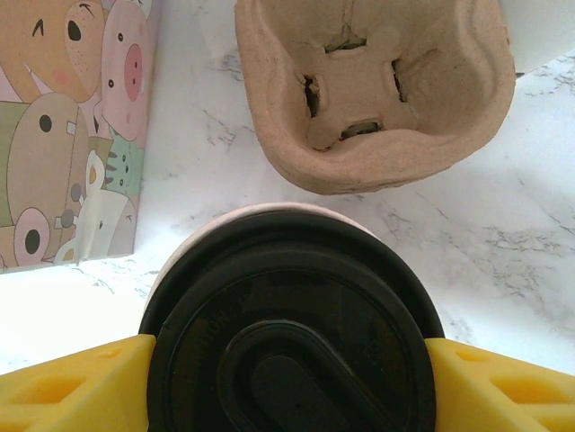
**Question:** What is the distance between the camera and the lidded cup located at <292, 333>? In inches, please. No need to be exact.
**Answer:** 3 inches

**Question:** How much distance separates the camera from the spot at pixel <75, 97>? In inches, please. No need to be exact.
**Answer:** 6 inches

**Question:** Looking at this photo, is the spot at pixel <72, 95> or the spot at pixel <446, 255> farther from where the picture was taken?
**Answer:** the spot at pixel <446, 255>

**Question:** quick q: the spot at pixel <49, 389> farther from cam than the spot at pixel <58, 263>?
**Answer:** nope

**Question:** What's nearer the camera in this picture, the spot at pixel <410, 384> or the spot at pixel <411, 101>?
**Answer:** the spot at pixel <410, 384>

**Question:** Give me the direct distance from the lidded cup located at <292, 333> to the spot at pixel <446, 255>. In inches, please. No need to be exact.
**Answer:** 7 inches

